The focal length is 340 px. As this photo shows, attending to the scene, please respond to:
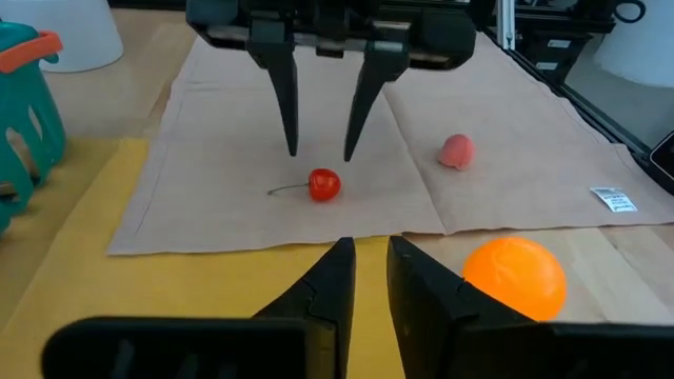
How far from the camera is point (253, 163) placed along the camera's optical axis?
0.286m

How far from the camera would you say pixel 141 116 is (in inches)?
12.79

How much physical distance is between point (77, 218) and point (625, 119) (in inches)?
113.05

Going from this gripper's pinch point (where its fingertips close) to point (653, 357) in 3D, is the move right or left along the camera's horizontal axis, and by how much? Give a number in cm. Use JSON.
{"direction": "right", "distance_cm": 2.2}

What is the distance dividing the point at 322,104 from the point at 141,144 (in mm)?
178

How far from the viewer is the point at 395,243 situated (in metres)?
0.098

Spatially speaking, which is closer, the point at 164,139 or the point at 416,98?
the point at 164,139

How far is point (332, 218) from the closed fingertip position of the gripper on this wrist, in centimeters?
14.2

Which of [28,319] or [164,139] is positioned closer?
[28,319]

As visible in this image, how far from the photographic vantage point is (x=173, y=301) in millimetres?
194

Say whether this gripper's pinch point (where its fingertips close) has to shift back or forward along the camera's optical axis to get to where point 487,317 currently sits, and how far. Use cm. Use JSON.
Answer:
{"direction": "back", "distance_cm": 5.1}

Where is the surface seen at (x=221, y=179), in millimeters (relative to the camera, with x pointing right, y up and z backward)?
(-94, 11, -270)

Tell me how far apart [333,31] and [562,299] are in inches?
8.28

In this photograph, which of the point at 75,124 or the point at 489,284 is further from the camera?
the point at 75,124

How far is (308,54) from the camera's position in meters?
0.458

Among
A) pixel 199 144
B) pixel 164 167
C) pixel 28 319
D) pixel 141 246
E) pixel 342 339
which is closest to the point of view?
pixel 342 339

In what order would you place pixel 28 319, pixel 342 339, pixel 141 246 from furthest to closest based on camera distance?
pixel 141 246, pixel 28 319, pixel 342 339

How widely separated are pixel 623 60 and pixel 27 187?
135.20 inches

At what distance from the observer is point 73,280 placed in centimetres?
19.6

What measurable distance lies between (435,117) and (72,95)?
37.5cm

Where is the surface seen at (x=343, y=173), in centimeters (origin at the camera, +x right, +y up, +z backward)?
(0.3, 1.7, -28.9)

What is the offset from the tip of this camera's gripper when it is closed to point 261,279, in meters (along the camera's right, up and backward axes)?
(-0.058, -0.034, -0.100)

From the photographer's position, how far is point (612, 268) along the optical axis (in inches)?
9.55

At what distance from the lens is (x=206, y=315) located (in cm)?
19.0

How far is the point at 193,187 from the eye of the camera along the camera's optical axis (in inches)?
10.25

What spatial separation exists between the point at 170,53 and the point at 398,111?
29.8 centimetres

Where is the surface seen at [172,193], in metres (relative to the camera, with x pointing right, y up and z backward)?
(-0.125, 0.000, -0.254)
